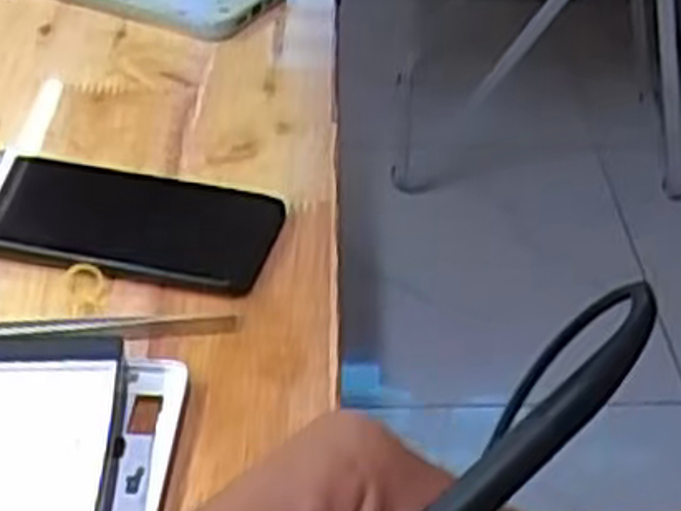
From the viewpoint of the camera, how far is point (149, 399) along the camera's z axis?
42.5 centimetres

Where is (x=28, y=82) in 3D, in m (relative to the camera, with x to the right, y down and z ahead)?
(-0.160, -0.089, 0.601)

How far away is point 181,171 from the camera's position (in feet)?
1.747

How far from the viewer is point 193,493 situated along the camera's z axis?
39.5cm

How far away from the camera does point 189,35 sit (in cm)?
63.2

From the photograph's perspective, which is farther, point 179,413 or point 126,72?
point 126,72

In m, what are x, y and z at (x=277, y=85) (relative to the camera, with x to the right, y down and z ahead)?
(-0.033, -0.088, 0.602)

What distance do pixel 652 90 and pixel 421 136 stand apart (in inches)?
13.01

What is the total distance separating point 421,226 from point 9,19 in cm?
99.0

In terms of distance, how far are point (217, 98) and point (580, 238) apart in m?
1.091

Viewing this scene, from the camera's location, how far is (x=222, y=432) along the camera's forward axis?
16.42 inches

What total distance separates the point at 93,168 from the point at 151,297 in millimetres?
95

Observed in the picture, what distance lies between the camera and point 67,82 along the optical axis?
23.48 inches

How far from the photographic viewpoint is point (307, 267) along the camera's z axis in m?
0.492

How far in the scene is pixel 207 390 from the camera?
0.436 metres

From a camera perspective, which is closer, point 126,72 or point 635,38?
point 126,72

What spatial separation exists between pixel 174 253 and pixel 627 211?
1225mm

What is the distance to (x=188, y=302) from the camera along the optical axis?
0.465 metres

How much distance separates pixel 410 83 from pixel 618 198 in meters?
0.432

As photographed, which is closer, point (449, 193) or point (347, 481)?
point (347, 481)

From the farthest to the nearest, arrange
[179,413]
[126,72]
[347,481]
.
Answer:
[126,72] → [179,413] → [347,481]

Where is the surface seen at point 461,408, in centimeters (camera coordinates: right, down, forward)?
(14.0, 17.8, 134.4)

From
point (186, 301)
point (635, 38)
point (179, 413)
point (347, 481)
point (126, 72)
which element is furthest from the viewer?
point (635, 38)
